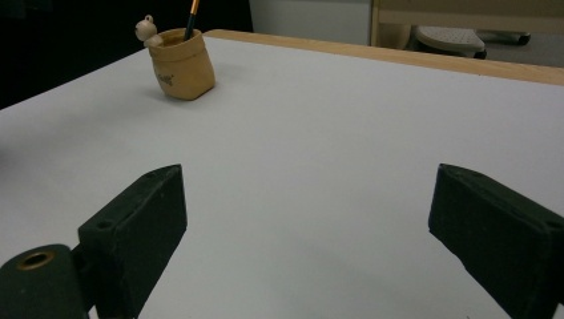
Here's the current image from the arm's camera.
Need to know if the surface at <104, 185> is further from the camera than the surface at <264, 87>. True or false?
False.
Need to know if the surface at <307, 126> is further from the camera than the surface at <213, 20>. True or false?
False.
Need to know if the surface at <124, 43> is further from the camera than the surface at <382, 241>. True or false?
True.
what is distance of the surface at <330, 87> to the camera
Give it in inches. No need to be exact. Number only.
15
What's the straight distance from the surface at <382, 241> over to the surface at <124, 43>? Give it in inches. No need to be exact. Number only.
43
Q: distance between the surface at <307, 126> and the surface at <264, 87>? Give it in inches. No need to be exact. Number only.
5
